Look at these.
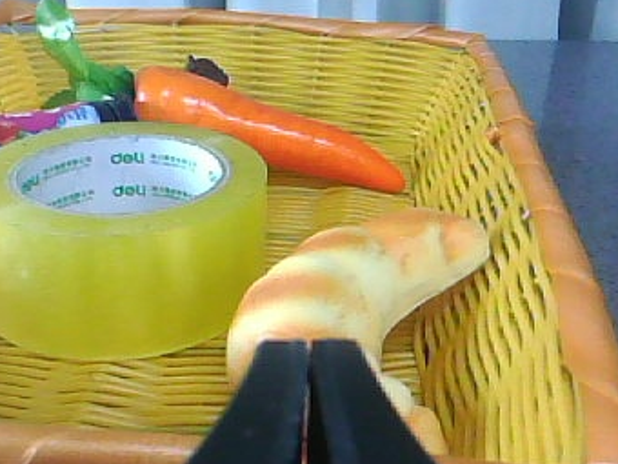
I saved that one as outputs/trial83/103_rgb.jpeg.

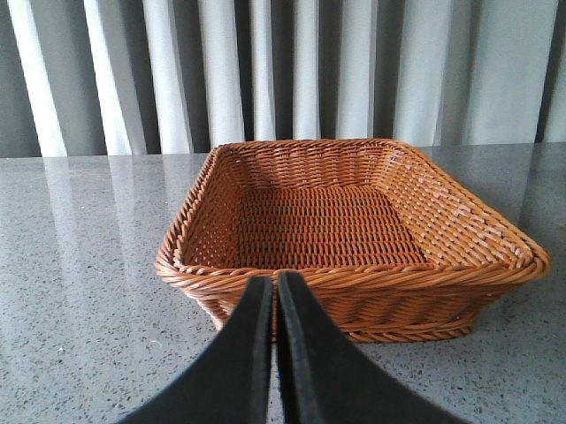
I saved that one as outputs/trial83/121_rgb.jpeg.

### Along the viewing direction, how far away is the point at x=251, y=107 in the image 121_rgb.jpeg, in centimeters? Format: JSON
{"answer_cm": 77.3}

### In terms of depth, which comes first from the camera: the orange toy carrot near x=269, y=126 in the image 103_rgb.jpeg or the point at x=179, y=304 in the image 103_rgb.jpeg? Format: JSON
{"answer": "point at x=179, y=304 in the image 103_rgb.jpeg"}

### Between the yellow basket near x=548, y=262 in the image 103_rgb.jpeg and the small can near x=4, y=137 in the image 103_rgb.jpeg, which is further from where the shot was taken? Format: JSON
{"answer": "small can"}

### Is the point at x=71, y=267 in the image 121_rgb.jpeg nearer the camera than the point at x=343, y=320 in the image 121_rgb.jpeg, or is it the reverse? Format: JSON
{"answer": "point at x=343, y=320 in the image 121_rgb.jpeg"}

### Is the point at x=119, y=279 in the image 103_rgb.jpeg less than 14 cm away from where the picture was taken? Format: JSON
{"answer": false}

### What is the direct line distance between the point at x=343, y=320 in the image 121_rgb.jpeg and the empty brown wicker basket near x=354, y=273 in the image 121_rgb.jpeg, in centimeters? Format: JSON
{"answer_cm": 5.0}

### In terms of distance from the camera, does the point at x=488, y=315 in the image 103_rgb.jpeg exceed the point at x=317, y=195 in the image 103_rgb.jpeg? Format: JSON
{"answer": false}

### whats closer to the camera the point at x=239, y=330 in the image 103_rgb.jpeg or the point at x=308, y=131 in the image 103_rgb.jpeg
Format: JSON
{"answer": "point at x=239, y=330 in the image 103_rgb.jpeg"}

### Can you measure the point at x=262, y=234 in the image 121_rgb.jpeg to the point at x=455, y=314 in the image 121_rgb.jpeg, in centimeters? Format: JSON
{"answer_cm": 20.1}

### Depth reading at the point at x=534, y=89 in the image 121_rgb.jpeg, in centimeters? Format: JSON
{"answer_cm": 75.1}

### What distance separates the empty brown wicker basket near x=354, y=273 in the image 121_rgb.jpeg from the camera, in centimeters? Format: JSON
{"answer_cm": 25.0}

